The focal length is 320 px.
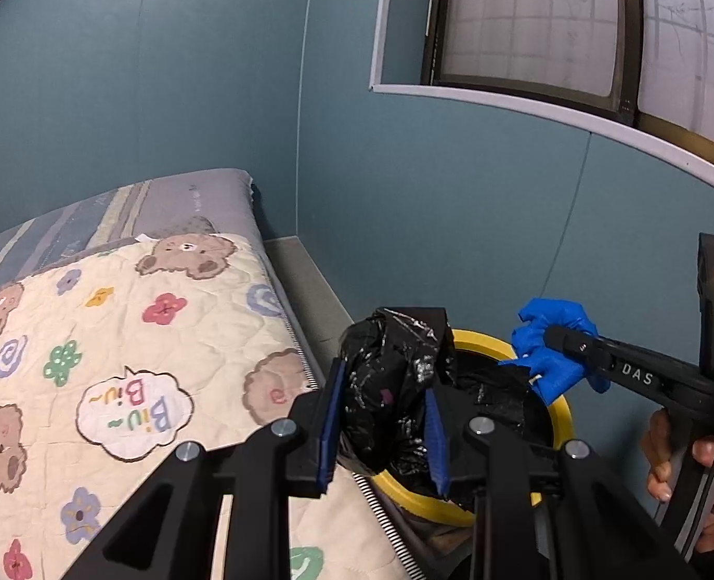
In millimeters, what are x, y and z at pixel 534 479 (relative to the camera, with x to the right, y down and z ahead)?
(45, 50, 63)

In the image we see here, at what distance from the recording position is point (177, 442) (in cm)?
30.0

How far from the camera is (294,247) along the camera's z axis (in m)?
1.757

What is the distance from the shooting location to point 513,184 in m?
0.464

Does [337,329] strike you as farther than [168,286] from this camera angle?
Yes

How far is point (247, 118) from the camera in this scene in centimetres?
137.9

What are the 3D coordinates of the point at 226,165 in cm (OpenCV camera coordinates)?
(-68.6, -64.0, 147.2)

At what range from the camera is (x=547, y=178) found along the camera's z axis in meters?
0.398

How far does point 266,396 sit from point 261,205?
4.939 feet

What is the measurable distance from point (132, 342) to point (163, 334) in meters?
0.059

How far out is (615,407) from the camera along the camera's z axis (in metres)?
0.336

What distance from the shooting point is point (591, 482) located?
0.050 m

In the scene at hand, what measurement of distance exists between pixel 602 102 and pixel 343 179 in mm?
879

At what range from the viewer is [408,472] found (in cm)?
11.7

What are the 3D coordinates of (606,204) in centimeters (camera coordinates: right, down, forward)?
(33.0, -11.5, 31.8)

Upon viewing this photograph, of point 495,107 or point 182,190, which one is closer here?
point 495,107

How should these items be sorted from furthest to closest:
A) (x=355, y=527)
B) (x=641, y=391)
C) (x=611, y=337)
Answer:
(x=611, y=337) → (x=355, y=527) → (x=641, y=391)

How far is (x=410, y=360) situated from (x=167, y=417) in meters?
0.350

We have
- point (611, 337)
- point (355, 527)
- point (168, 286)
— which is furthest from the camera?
point (168, 286)

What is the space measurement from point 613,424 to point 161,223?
1196mm

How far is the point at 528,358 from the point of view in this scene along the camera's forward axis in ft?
0.682

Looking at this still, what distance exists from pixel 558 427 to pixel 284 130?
1.676 meters

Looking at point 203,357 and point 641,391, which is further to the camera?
point 203,357
